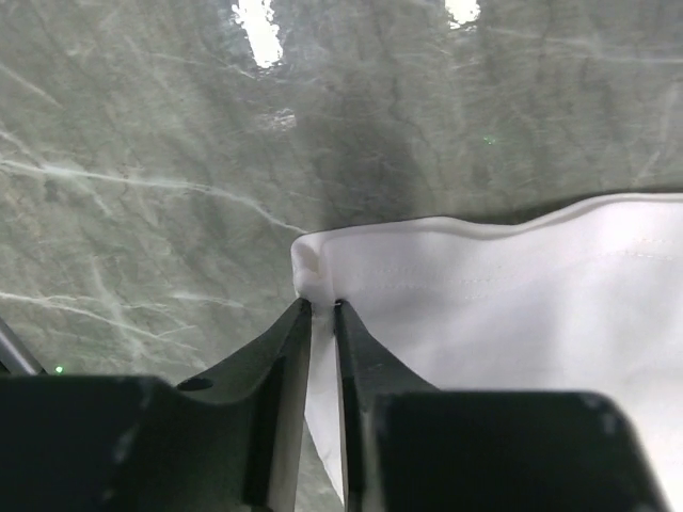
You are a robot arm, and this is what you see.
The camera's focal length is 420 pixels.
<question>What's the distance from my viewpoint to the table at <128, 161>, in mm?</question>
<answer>128</answer>
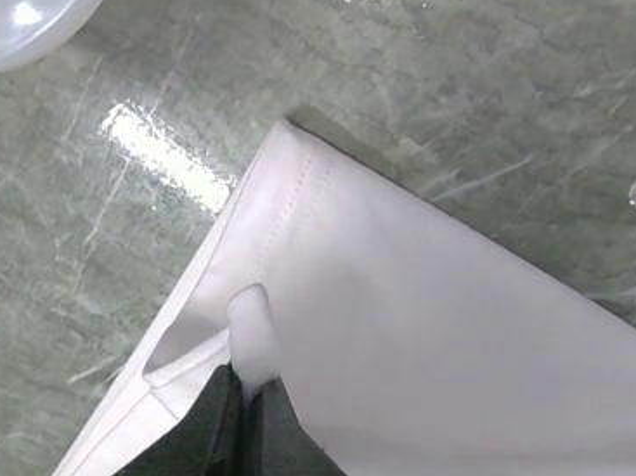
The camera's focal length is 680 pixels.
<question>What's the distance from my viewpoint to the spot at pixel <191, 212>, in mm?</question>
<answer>231</answer>
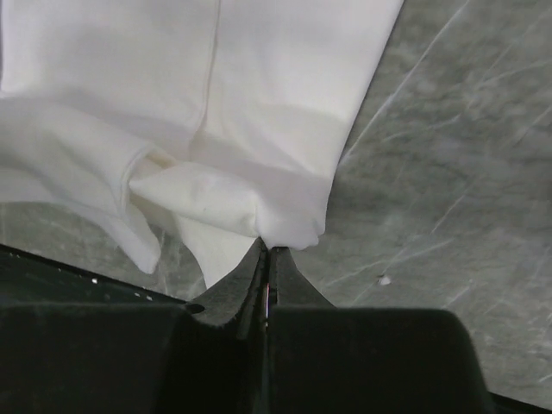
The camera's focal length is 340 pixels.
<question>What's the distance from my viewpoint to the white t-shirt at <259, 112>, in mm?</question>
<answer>212</answer>
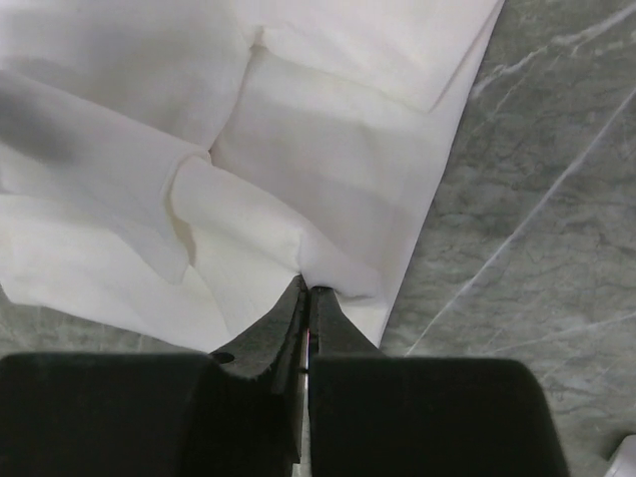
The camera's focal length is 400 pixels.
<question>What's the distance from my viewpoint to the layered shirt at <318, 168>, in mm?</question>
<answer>201</answer>
